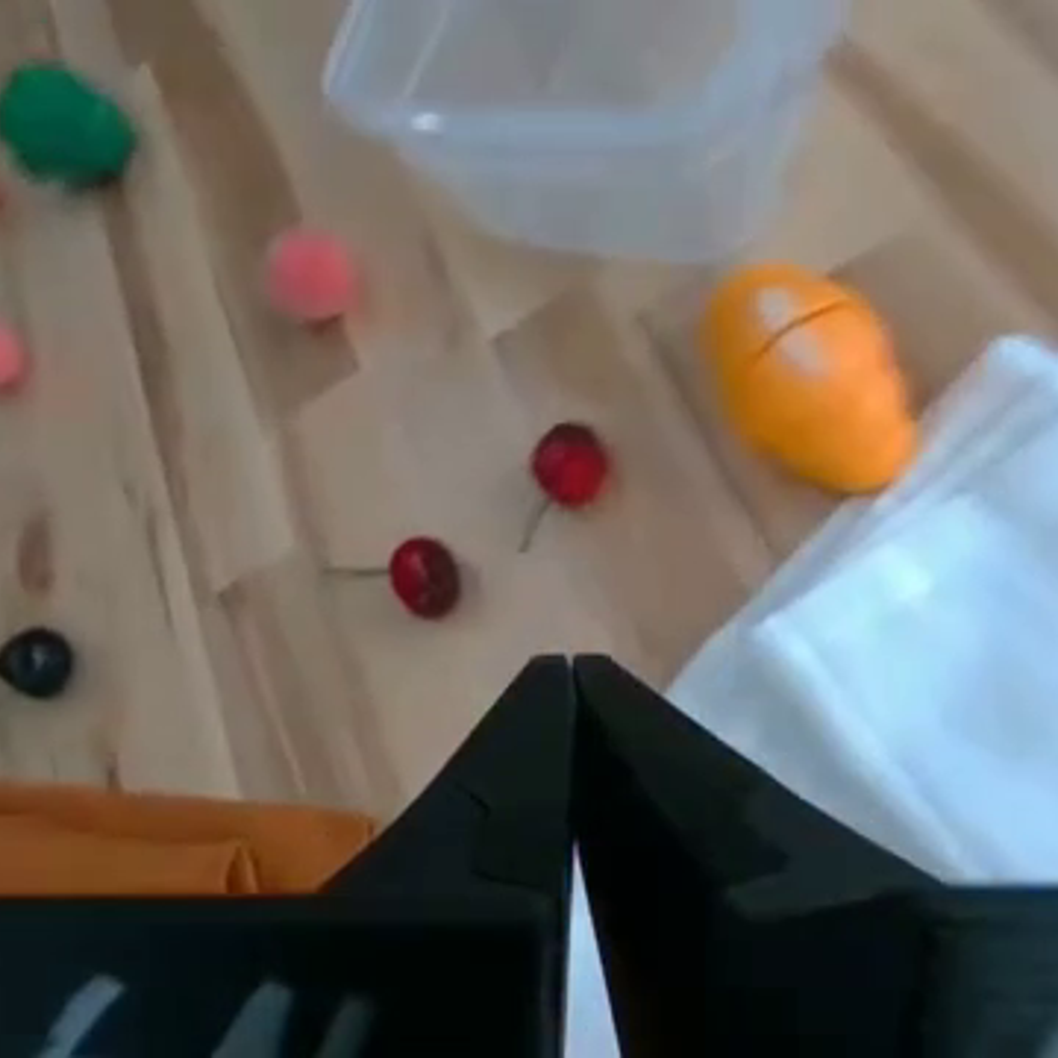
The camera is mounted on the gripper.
Should I tell a person facing the camera to turn to their left from the orange toy fruit near <794, 336> to find the red cherry near <427, 586>?
Options: yes | no
no
Suppose a sheet of paper hides the photo's right half. Would most of the orange toy fruit near <794, 336> be hidden?
Options: yes | no
yes
